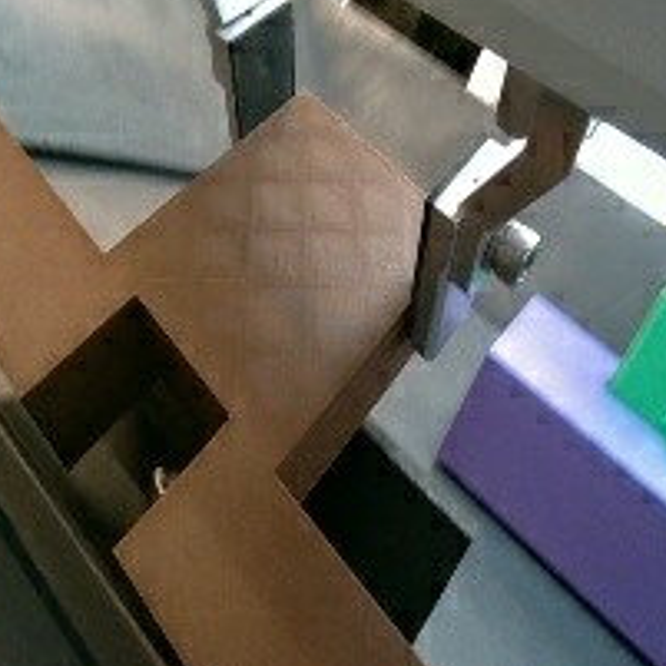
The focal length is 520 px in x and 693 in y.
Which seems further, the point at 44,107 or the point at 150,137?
the point at 150,137

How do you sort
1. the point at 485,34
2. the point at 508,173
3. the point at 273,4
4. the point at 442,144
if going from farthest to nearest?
the point at 442,144
the point at 273,4
the point at 508,173
the point at 485,34

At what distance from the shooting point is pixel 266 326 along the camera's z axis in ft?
0.399

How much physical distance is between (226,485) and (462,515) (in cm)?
6.9

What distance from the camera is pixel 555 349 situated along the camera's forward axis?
1.088 feet

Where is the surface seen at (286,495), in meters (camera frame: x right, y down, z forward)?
(-0.010, 0.025, 0.106)

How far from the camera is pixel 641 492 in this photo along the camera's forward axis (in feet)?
0.749

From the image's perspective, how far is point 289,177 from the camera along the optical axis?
0.466 feet

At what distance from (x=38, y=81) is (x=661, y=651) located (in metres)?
0.381

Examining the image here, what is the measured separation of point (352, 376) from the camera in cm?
11.9

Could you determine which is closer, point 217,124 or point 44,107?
point 44,107

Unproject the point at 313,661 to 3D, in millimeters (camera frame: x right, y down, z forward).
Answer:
(-4, 45, 93)

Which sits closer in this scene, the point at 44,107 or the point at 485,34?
the point at 485,34

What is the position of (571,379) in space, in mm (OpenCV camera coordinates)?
(134, 20, 294)

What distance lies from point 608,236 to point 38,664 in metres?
0.528

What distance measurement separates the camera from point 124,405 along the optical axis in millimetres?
141

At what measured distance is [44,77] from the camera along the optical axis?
28.9 centimetres

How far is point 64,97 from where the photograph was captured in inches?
11.75

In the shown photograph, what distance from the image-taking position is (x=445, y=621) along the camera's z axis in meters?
0.190

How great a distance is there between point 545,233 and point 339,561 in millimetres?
486

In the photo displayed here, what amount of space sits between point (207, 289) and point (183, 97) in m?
0.308

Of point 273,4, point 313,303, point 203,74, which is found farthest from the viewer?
point 203,74

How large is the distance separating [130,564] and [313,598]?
0.036 meters
